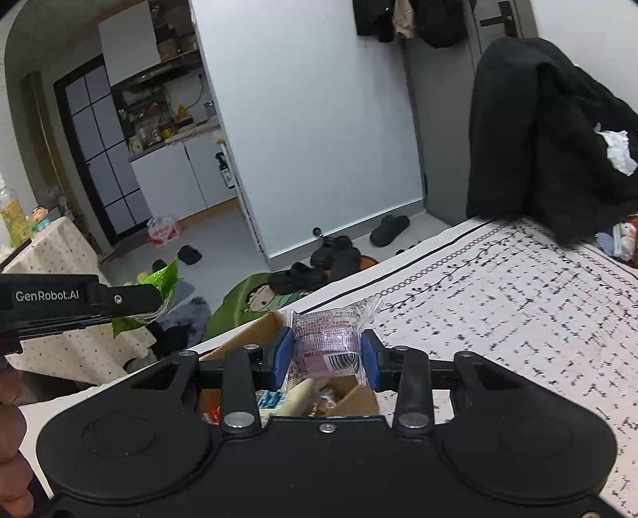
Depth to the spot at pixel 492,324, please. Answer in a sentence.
The camera depth at the spot at pixel 492,324 is 31.6 cm.

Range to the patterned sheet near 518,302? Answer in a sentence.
The patterned sheet near 518,302 lies at roughly 32.7 cm from the camera.

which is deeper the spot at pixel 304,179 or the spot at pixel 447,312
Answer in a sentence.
From the camera's viewpoint, the farther of the spot at pixel 304,179 and the spot at pixel 447,312 is the spot at pixel 304,179.

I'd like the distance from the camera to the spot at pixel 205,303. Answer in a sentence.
The z-distance from the camera to the spot at pixel 205,303 is 126.4 cm.

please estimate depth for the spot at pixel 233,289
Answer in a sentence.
The z-distance from the camera to the spot at pixel 233,289 is 132.5 cm.

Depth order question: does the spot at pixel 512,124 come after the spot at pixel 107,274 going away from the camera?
Nope

